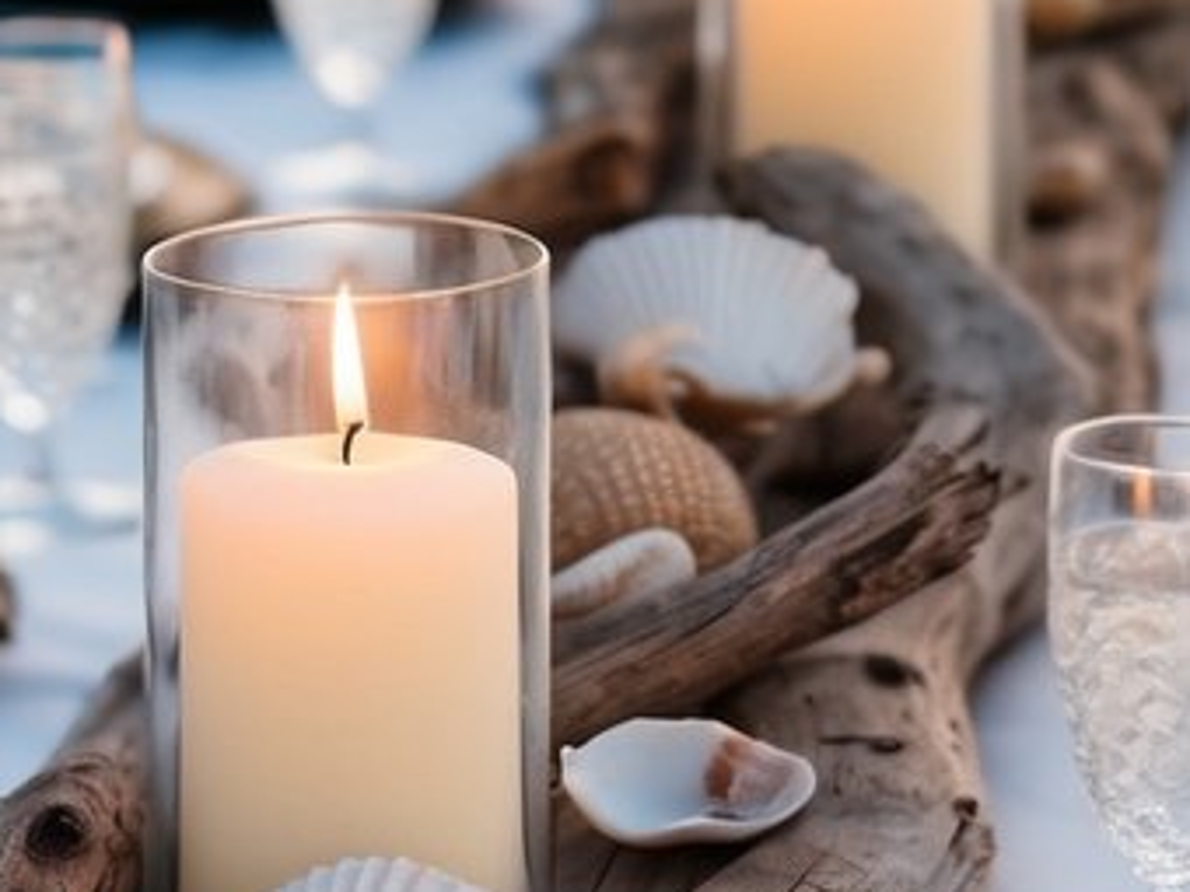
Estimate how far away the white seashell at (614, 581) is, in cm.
150.7
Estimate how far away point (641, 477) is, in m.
1.582
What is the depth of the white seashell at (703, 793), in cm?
141.6
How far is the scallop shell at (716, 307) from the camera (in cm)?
172.8
